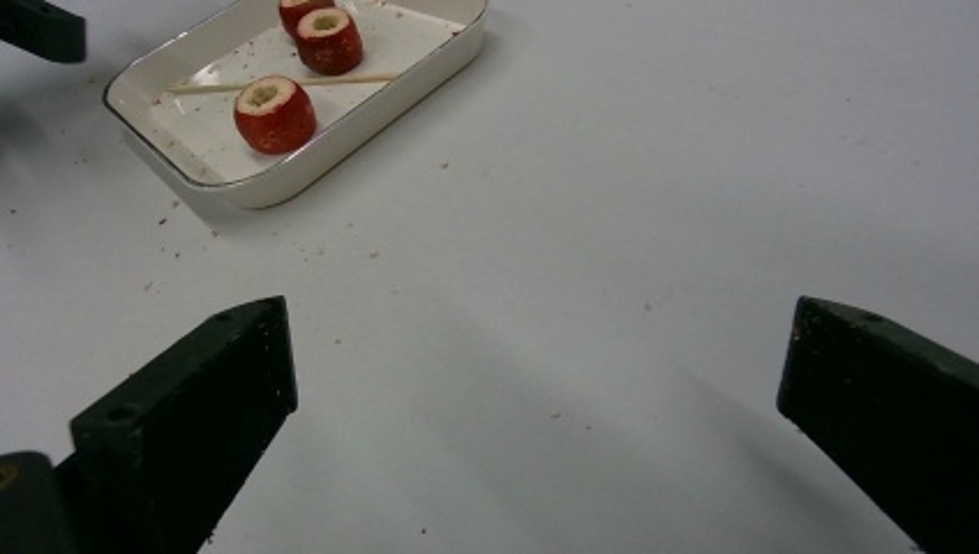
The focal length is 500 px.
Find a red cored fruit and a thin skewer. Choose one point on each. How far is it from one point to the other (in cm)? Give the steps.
Red cored fruit: pixel (273, 107), depth ≈ 19.0 cm
Thin skewer: pixel (322, 81), depth ≈ 23.3 cm
Offset in the image plane ≈ 2.7 cm
Depth offset = 23.3 - 19.0 = 4.3 cm
Total distance = √(offset in the image plane² + depth offset²) = √(2.7² + 4.3²) = 5.1 cm
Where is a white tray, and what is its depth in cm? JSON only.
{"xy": [419, 33], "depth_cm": 24.2}
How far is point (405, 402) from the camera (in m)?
0.132
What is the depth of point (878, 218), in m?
0.137
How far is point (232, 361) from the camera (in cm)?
7.1
